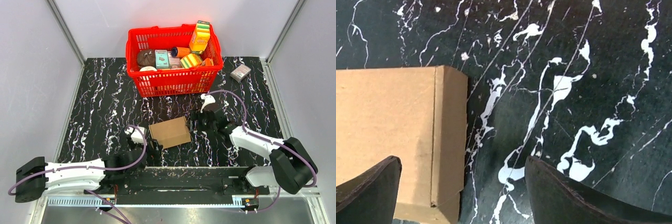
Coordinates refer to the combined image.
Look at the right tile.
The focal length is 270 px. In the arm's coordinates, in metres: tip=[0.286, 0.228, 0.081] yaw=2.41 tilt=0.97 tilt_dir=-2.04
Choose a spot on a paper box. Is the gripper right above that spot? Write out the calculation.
Paper box: pixel (348, 134)
Spot straight below the gripper: (495, 158)
Offset right in the picture ≈ -0.095 m
Offset up in the picture ≈ 0.018 m
Picture right, in the arm's axes = (cos(yaw), sin(yaw)) = (cos(2.41), sin(2.41)) = (-0.744, 0.668)
Picture up, in the arm's axes = (-sin(yaw), cos(yaw)) = (-0.668, -0.744)
Move = offset right * picture right + offset up * picture up = -0.095 * (-0.744, 0.668) + 0.018 * (-0.668, -0.744) = (0.059, -0.077) m
New position = tip + move = (0.286, 0.228) + (0.059, -0.077) = (0.345, 0.151) m
Length of the move = sqrt(0.059^2 + (-0.077)^2) = 0.097 m
Lined up (within 0.02 m)? 0.097 >= 0.02, so no
